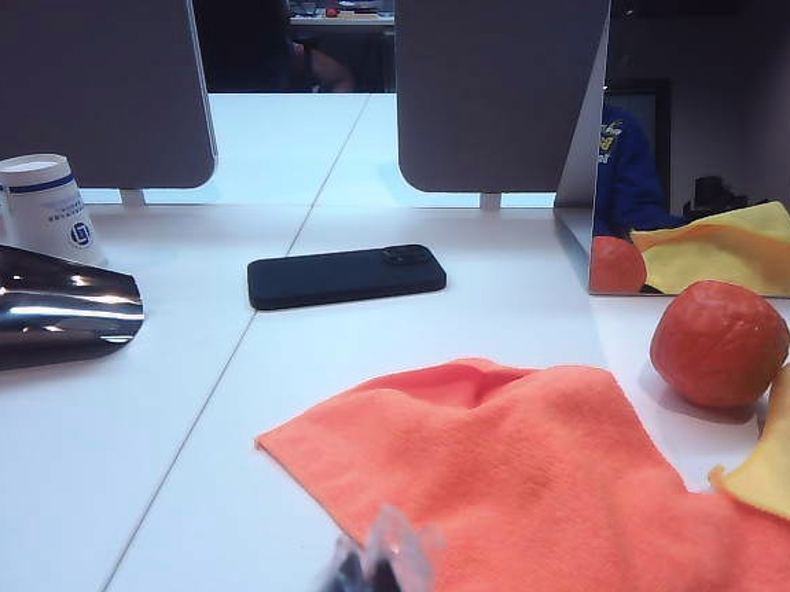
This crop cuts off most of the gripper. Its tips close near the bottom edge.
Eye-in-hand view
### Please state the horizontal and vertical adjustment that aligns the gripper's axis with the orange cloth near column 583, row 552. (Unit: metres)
right by 0.067 metres, down by 0.107 metres

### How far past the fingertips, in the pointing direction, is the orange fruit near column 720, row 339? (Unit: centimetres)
23.0 centimetres

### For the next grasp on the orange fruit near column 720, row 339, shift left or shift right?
right

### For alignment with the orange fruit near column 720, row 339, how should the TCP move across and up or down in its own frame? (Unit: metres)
right by 0.166 metres, down by 0.088 metres

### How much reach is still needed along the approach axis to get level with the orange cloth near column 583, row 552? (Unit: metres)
0.101 metres

